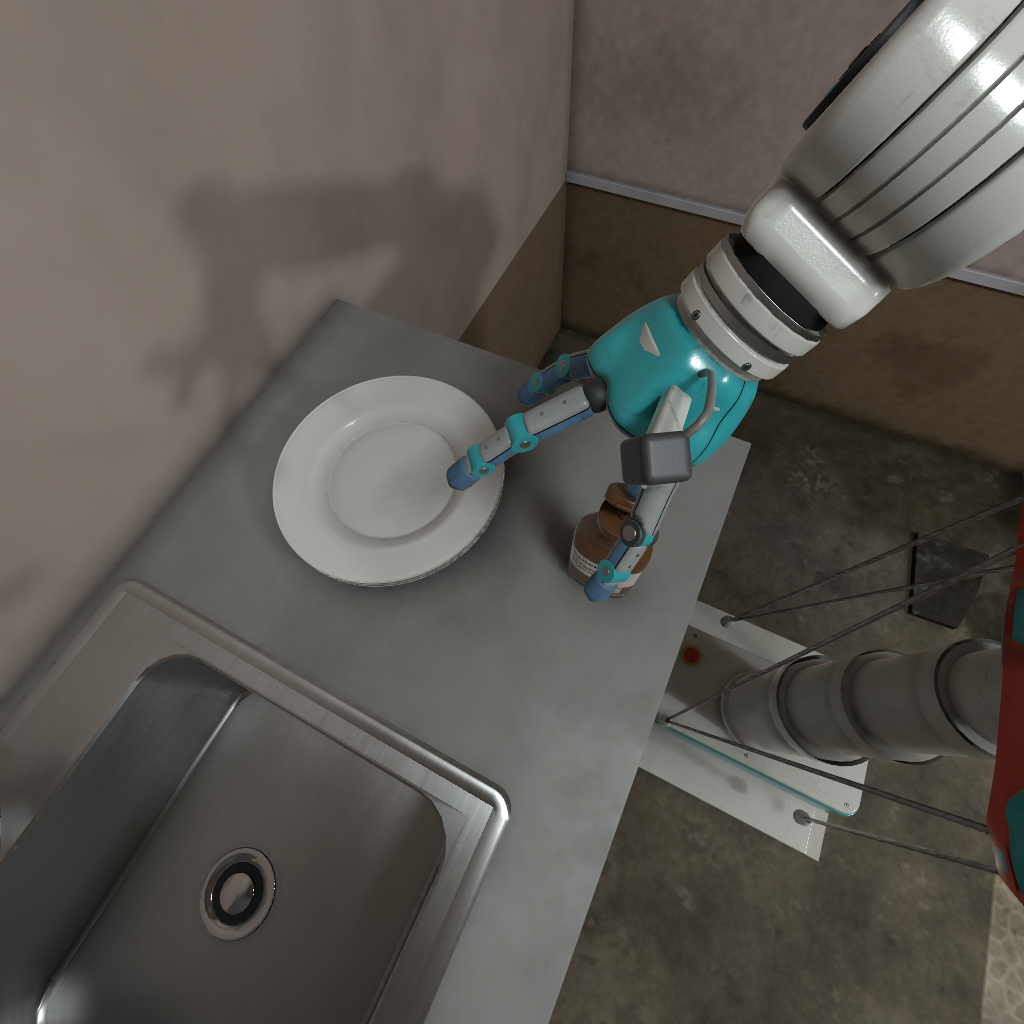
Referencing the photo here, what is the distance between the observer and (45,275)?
16.27 inches

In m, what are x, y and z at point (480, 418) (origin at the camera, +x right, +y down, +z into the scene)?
(-0.038, -0.112, 0.582)

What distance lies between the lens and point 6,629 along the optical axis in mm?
494

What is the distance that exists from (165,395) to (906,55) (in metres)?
0.652

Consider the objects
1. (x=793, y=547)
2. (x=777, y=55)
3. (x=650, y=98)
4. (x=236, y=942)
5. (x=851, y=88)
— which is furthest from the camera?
(x=793, y=547)

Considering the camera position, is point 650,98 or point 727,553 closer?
point 650,98

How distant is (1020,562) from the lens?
40.7cm

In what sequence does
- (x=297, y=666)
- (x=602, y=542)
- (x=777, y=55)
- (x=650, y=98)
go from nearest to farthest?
(x=602, y=542), (x=297, y=666), (x=777, y=55), (x=650, y=98)

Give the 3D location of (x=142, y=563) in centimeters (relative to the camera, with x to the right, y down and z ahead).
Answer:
(-43.6, 6.1, 57.2)

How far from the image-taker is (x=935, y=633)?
52.90 inches

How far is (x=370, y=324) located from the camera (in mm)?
703

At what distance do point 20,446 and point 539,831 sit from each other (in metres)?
0.591

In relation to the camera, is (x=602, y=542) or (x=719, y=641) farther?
(x=719, y=641)

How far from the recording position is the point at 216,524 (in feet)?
1.925

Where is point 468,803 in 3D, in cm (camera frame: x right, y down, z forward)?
(-4.1, 27.2, 45.2)

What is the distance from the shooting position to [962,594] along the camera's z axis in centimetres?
136.2

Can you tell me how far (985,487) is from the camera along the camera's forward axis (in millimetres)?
1506

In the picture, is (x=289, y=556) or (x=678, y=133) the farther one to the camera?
(x=678, y=133)

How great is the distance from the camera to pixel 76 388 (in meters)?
0.467

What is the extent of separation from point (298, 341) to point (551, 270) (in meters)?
1.073

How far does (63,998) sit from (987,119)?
3.299 ft

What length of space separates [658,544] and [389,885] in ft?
1.674

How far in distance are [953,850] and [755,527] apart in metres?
0.881
